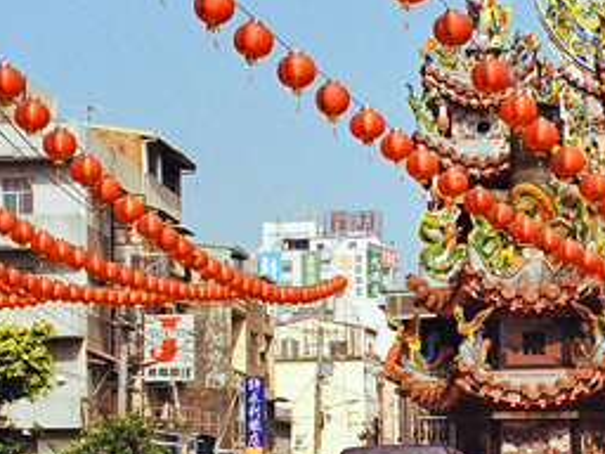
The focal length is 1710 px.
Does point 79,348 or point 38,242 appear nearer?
point 38,242

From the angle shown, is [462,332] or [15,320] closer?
[462,332]

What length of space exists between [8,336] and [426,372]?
16491 mm

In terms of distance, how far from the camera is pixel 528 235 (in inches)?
868

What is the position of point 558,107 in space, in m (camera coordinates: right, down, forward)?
(5.79, -2.70, 38.51)

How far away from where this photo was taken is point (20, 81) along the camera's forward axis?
656 inches

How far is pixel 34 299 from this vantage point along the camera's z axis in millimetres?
26030

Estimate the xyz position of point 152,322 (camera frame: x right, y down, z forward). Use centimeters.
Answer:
(-511, 328, 5887)

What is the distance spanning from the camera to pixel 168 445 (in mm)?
63222

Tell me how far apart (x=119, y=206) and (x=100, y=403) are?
41.1 meters

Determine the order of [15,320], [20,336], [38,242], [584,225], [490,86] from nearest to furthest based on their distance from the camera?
[490,86] → [38,242] → [584,225] → [20,336] → [15,320]

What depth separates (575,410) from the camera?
1314 inches

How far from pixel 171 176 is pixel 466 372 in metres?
39.9

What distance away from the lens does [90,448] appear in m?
51.0

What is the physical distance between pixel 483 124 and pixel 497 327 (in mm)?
6745

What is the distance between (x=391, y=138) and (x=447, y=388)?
16.2 metres

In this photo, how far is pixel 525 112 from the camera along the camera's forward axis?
16.9 m

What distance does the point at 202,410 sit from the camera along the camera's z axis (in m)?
71.4

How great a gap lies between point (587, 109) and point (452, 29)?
84.6 feet

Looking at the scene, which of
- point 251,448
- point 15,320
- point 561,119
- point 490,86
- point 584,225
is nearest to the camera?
point 490,86

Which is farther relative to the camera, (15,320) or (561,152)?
(15,320)

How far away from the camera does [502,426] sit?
33512 mm

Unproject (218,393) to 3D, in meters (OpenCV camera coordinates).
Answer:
(-3.59, 7.14, 73.49)
